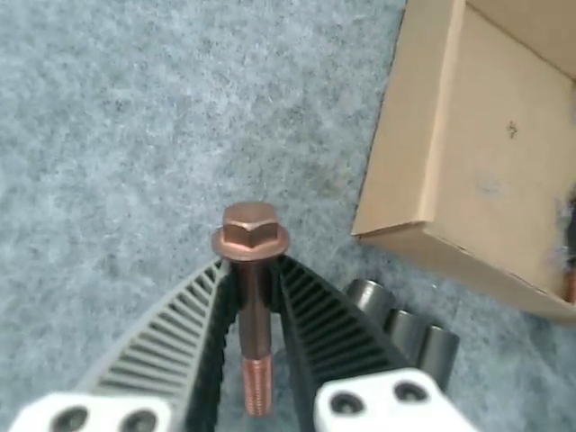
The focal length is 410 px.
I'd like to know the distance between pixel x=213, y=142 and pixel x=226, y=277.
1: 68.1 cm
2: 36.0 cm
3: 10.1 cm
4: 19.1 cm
3
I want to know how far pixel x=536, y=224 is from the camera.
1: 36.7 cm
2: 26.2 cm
2
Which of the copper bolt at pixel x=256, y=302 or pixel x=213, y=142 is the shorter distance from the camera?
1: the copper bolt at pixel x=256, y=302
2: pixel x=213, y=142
1
